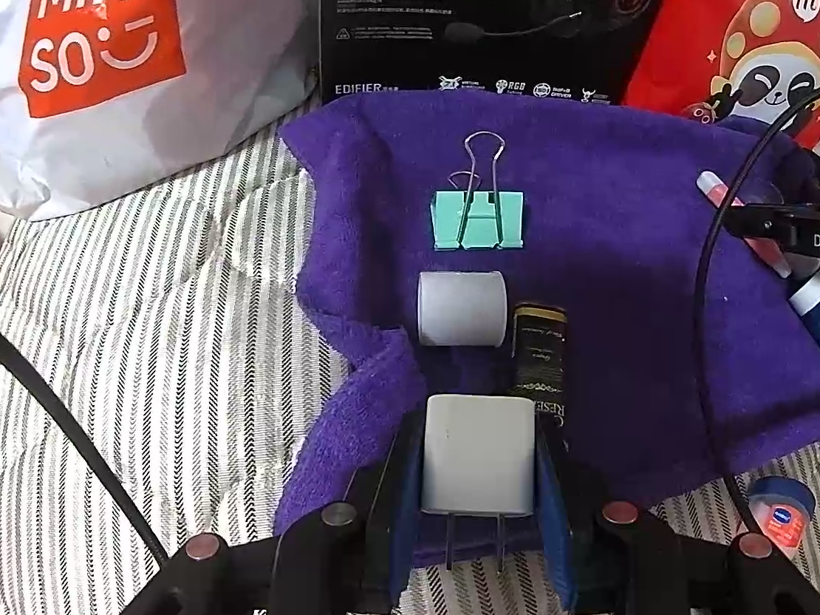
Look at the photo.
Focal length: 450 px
* **true width of the white cylinder at <461, 307>:** 3.3 centimetres
* **measured depth of the white cylinder at <461, 307>:** 16.3 centimetres
* **viewer distance to the green binder clip at <469, 220>:** 20.4 centimetres
* **depth reading for the purple towel at <617, 213>:** 24.4 centimetres
